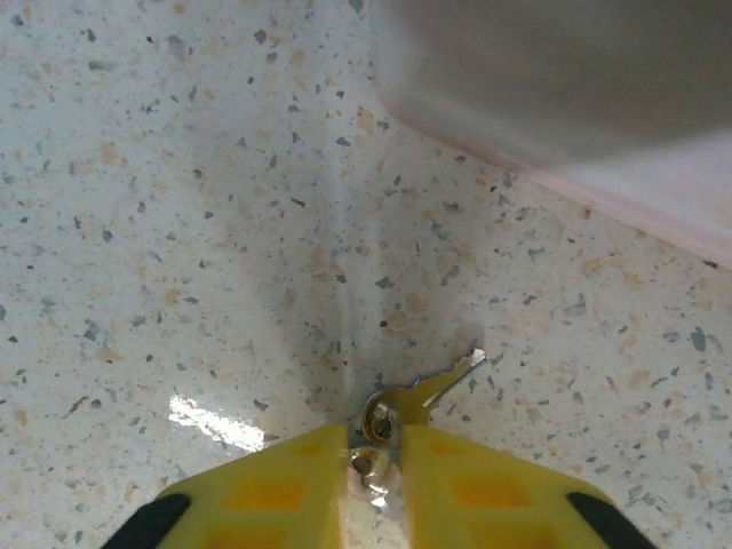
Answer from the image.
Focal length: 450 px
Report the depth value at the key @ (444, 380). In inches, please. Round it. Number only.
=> 4
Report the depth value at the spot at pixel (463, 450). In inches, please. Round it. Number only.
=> 3
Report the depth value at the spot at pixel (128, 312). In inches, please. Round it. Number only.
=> 4
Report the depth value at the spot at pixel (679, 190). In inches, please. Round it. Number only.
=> 4
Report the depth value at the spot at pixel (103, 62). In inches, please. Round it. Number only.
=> 4
